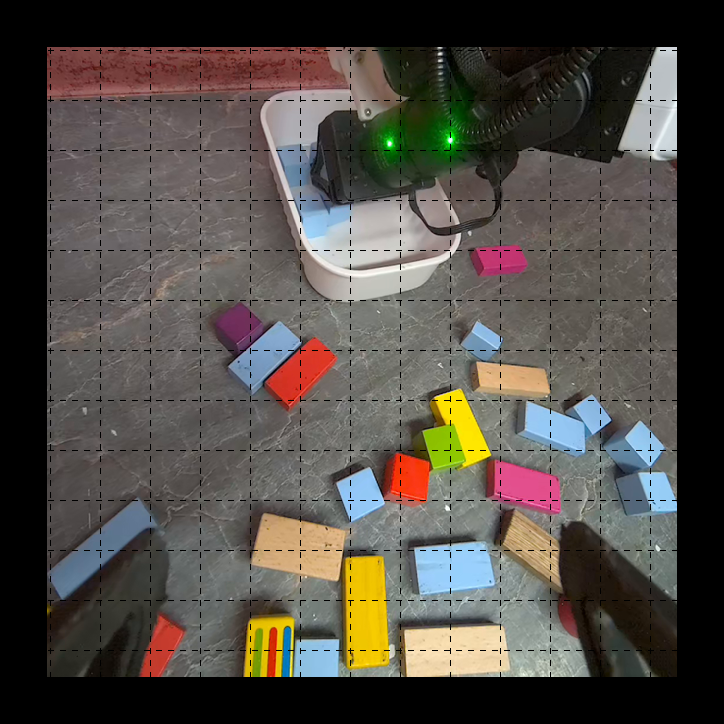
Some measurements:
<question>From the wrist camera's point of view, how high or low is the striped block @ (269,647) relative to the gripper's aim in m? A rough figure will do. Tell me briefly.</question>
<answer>Shift 0.19 m down to line up.</answer>
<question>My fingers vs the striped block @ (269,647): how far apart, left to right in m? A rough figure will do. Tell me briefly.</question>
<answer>Probably 0.06 m left.</answer>
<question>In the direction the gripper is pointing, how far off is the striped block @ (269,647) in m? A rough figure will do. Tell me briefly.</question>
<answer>The striped block @ (269,647) is 0.07 m ahead.</answer>
